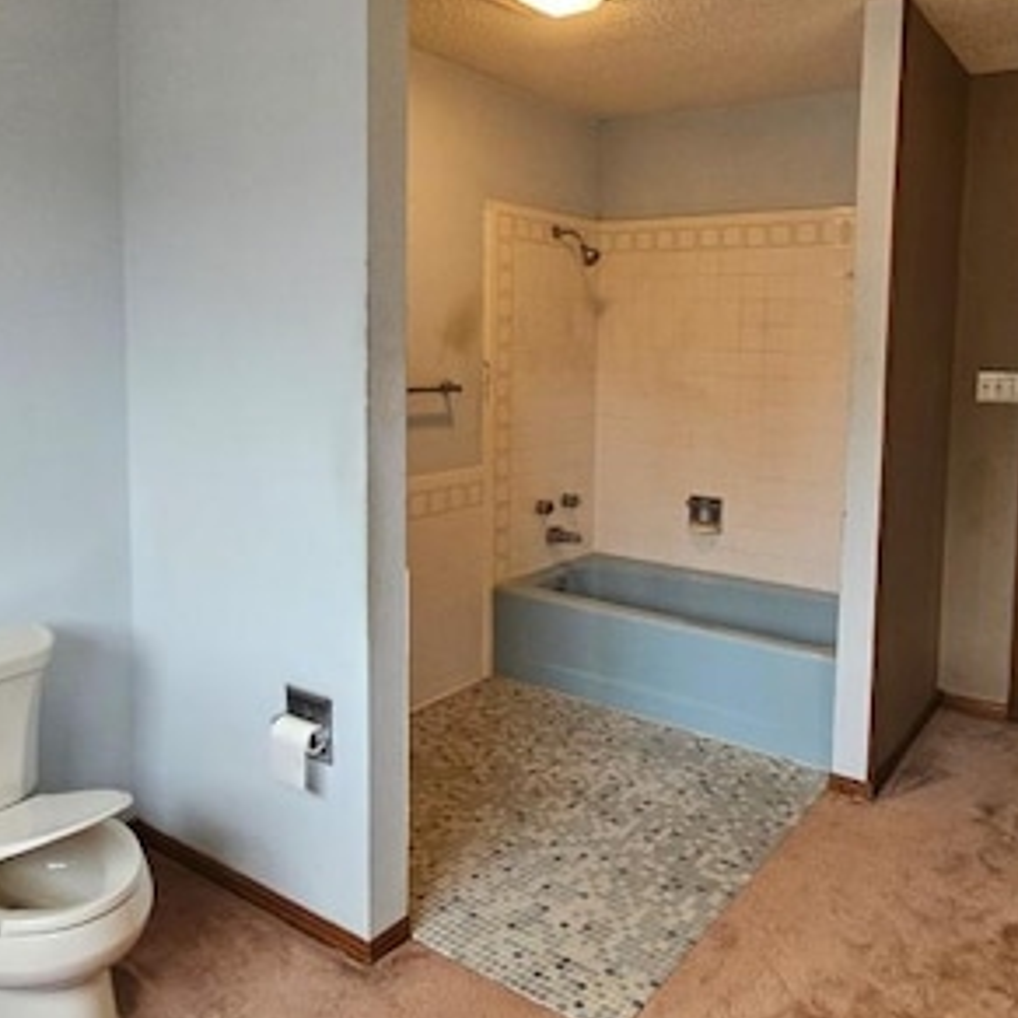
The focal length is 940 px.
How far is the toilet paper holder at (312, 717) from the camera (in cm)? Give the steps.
Edges: (311, 690), (310, 760)
True span ~ 15.8 cm
Span in the image = sqrt((311 - 310)**2 + (760 - 690)**2) = 70 px
Depth = focal length * true span / span in the image = 940 * 15.8 / 70 = 212.2 cm
